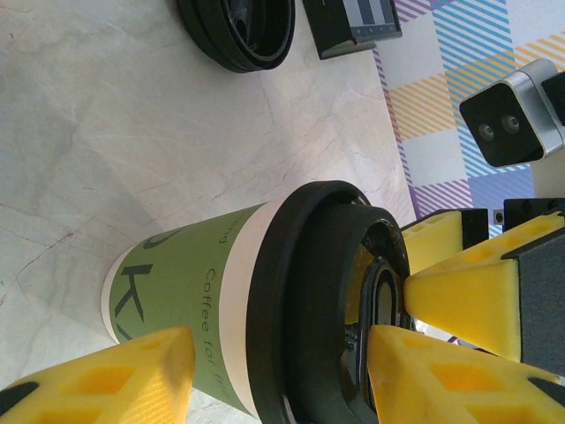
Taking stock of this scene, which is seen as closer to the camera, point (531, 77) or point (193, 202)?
point (531, 77)

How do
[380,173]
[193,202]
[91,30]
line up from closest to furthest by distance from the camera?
[91,30], [193,202], [380,173]

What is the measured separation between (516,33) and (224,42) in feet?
1.51

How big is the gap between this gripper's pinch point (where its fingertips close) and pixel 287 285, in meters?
0.02

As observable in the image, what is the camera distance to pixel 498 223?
203 millimetres

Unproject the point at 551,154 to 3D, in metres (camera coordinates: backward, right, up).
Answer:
(-0.155, 0.124, 0.027)

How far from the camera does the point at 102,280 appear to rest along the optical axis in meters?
0.17

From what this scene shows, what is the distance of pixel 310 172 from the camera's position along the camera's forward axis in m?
0.33

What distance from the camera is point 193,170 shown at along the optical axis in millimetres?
219

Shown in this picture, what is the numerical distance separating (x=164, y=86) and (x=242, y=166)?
0.08 m

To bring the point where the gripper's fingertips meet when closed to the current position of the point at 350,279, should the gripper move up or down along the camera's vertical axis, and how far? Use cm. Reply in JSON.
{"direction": "up", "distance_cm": 1.8}

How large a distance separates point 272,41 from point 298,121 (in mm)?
83

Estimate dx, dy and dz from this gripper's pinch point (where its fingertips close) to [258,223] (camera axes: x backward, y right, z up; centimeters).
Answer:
(-1.6, -0.7, 3.2)

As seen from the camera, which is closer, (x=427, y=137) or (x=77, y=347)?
(x=77, y=347)

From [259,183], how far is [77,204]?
134 mm

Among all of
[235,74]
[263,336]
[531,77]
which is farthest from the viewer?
[235,74]

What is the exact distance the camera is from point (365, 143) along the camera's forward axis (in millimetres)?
442

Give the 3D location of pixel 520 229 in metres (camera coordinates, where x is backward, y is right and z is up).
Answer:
(-0.134, 0.095, -0.006)

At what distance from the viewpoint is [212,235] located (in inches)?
4.85

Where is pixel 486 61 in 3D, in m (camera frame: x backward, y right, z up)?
(-0.494, 0.301, 0.218)

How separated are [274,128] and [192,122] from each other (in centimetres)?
8.6

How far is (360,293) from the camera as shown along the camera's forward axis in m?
0.10

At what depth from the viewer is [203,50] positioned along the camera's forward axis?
0.23m

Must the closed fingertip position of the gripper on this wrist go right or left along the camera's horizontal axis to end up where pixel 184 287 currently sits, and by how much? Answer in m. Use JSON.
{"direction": "left", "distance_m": 0.032}

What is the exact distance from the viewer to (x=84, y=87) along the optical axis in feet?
0.56

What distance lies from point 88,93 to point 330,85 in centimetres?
27.3

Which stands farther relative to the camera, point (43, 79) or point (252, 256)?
point (43, 79)
